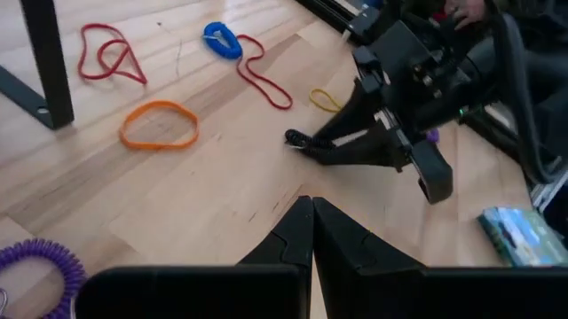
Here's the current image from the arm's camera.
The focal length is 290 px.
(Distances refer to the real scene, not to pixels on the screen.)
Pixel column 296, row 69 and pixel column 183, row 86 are 17 cm apart.
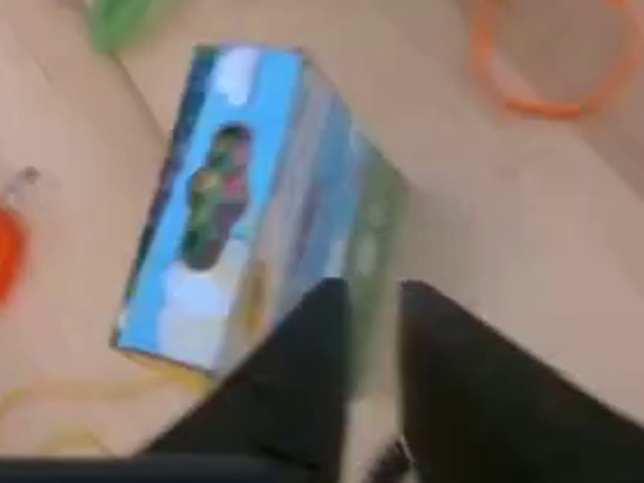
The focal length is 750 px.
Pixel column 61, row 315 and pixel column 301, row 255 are 14 cm apart.
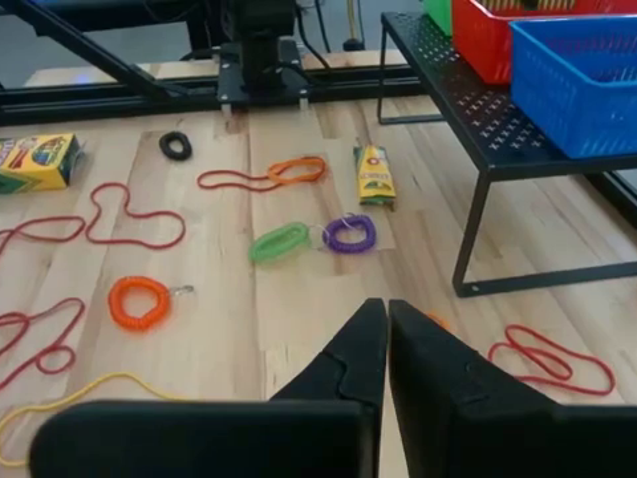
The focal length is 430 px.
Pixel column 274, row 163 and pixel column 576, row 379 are 38 cm apart.
